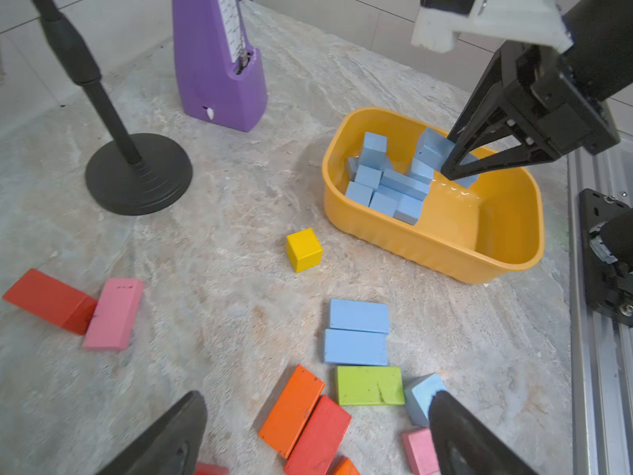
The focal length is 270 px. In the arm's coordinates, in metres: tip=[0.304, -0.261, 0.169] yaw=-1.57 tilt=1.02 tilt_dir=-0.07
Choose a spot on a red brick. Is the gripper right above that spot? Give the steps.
Red brick: pixel (320, 436)
Spot straight below the gripper: (301, 410)
Gap right in the image ≈ 0.016 m
Gap up in the image ≈ -0.016 m
Image right, in the arm's axes = (cos(yaw), sin(yaw)) = (cos(-1.57), sin(-1.57)) = (0.001, -1.000)
Image up, in the arm's axes = (-sin(yaw), cos(yaw)) = (1.000, 0.001)
Move = gap right × image right + gap up × image up = 0.016 × (0.001, -1.000) + (-0.016) × (1.000, 0.001) = (-0.016, -0.016) m
New position = tip + move = (0.304, -0.261) + (-0.016, -0.016) = (0.288, -0.277) m
Distance to move = √((-0.016)² + (-0.016)²) = 0.023 m
Lined up (within 0.02 m)? 0.023 ≥ 0.02, so no
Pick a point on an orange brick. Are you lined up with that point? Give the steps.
Orange brick: pixel (290, 411)
Spot straight below the gripper: (301, 410)
Gap right in the image ≈ -0.008 m
Gap up in the image ≈ 0.000 m
Image right, in the arm's axes = (cos(yaw), sin(yaw)) = (cos(-1.57), sin(-1.57)) = (0.001, -1.000)
Image up, in the arm's axes = (-sin(yaw), cos(yaw)) = (1.000, 0.001)
Move = gap right × image right + gap up × image up = -0.008 × (0.001, -1.000) + 0.000 × (1.000, 0.001) = (0.000, 0.008) m
New position = tip + move = (0.304, -0.261) + (0.000, 0.008) = (0.304, -0.253) m
Distance to move = √(0.000² + 0.008²) = 0.008 m
Lined up (within 0.02 m)? 0.008 < 0.02, so yes
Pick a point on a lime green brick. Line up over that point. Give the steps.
Lime green brick: pixel (368, 384)
Spot straight below the gripper: (301, 410)
Gap right in the image ≈ 0.058 m
Gap up in the image ≈ 0.019 m
Image right, in the arm's axes = (cos(yaw), sin(yaw)) = (cos(-1.57), sin(-1.57)) = (0.001, -1.000)
Image up, in the arm's axes = (-sin(yaw), cos(yaw)) = (1.000, 0.001)
Move = gap right × image right + gap up × image up = 0.058 × (0.001, -1.000) + 0.019 × (1.000, 0.001) = (0.019, -0.058) m
New position = tip + move = (0.304, -0.261) + (0.019, -0.058) = (0.323, -0.319) m
Distance to move = √(0.019² + (-0.058)²) = 0.061 m
Lined up before moving (within 0.02 m)? 0.061 ≥ 0.02, so no
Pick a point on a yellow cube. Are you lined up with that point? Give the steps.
Yellow cube: pixel (304, 250)
Spot straight below the gripper: (301, 410)
Gap right in the image ≈ -0.003 m
Gap up in the image ≈ 0.129 m
Image right, in the arm's axes = (cos(yaw), sin(yaw)) = (cos(-1.57), sin(-1.57)) = (0.001, -1.000)
Image up, in the arm's axes = (-sin(yaw), cos(yaw)) = (1.000, 0.001)
Move = gap right × image right + gap up × image up = -0.003 × (0.001, -1.000) + 0.129 × (1.000, 0.001) = (0.129, 0.003) m
New position = tip + move = (0.304, -0.261) + (0.129, 0.003) = (0.433, -0.258) m
Distance to move = √(0.129² + 0.003²) = 0.129 m
Lined up (within 0.02 m)? 0.129 ≥ 0.02, so no
